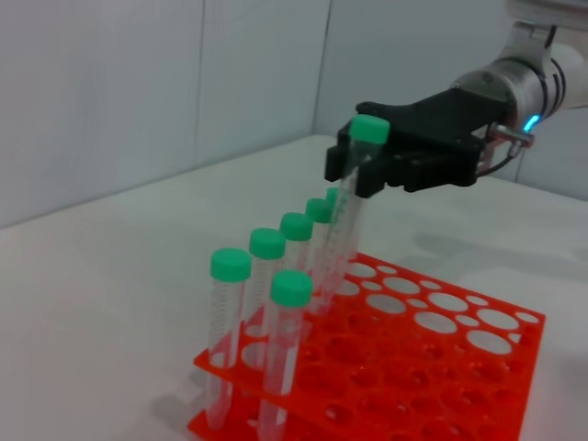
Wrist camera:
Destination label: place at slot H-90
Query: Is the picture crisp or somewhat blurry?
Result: It is somewhat blurry and soft throughout.
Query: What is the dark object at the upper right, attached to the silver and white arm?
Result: A black robot gripper
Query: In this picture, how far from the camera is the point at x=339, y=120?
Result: approx. 1080 mm
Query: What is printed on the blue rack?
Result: The rack is red, with no print visible.
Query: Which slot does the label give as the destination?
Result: H-90
